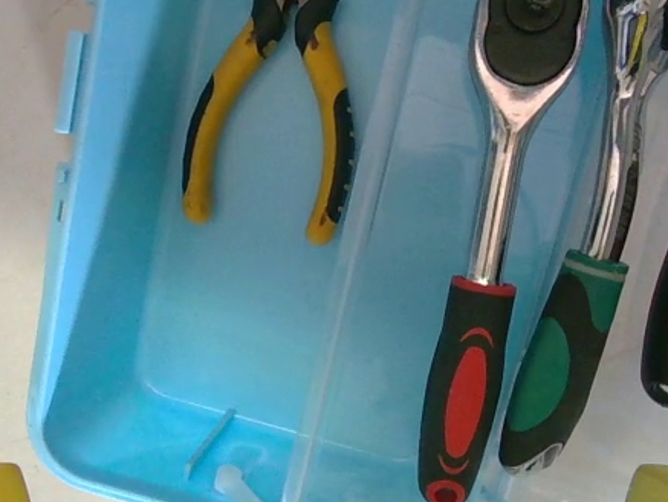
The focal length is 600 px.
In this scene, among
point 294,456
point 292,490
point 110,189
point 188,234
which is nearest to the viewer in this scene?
point 292,490

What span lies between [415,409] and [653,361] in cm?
11.2

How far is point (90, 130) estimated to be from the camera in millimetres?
191

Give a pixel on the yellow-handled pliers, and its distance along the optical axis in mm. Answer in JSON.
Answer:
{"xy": [326, 69], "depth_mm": 236}

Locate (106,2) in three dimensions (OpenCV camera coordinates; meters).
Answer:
(-0.069, -0.075, 0.183)

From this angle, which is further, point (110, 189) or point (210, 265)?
point (210, 265)

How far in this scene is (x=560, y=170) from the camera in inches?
9.37

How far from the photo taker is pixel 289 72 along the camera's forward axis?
24.5 cm

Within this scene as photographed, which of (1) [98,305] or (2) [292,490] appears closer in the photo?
(2) [292,490]

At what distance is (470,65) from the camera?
16.2cm

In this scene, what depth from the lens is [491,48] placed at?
156mm

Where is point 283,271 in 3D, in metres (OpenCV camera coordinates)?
(-0.021, 0.009, 0.255)

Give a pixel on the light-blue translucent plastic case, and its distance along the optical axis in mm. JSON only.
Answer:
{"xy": [161, 334], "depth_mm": 265}

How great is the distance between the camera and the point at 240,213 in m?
0.25

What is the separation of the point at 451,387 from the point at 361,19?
0.496ft

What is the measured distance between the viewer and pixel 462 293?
0.537 ft

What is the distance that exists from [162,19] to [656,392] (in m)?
0.20

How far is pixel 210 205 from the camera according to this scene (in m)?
0.25
